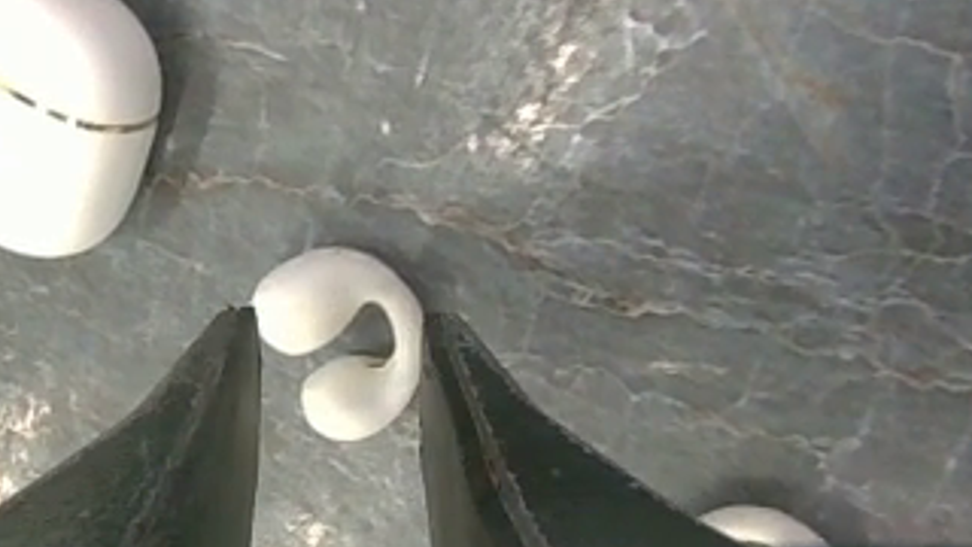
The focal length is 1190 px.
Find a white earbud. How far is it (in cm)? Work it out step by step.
Location: (317, 293)
Endpoints: (304, 256), (394, 418)
Apparent size = √((394 − 304)² + (418 − 256)²) = 185 px
True size ≈ 2.7 cm
Depth = focal length × true size / apparent size = 1190 × 2.7 / 185 = 17.4 cm
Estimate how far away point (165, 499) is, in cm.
8.8
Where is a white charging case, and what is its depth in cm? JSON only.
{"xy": [7, 80], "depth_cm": 17.2}
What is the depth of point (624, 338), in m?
0.158
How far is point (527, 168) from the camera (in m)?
0.160
